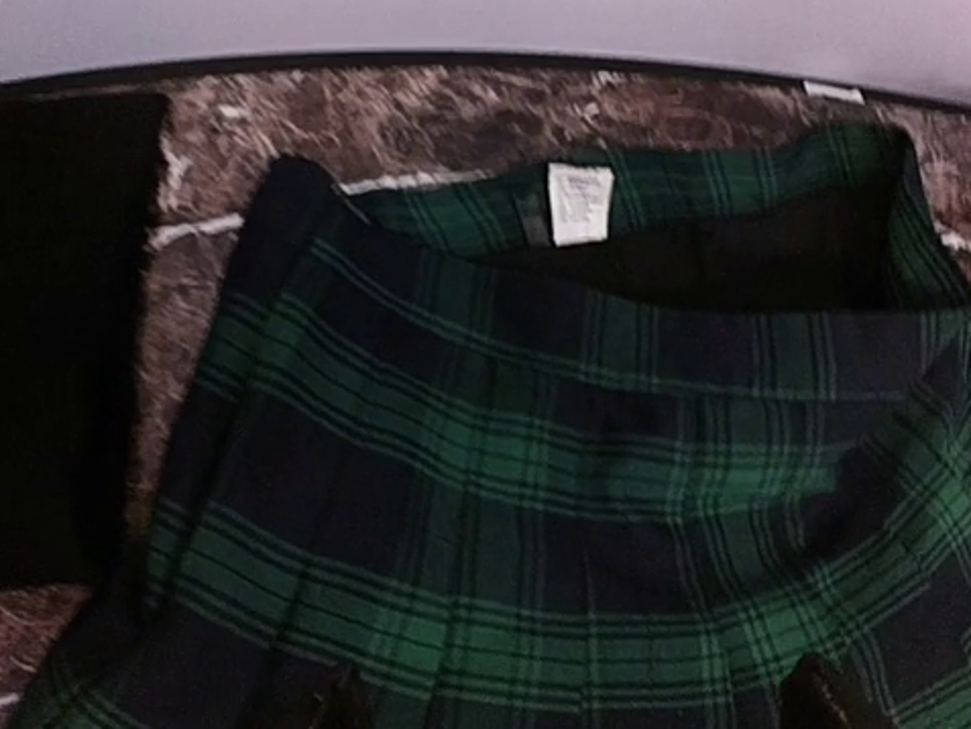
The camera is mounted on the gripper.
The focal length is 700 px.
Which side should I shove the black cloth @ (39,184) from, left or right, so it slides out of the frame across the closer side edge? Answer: right
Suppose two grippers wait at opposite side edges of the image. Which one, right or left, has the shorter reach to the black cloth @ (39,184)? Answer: left
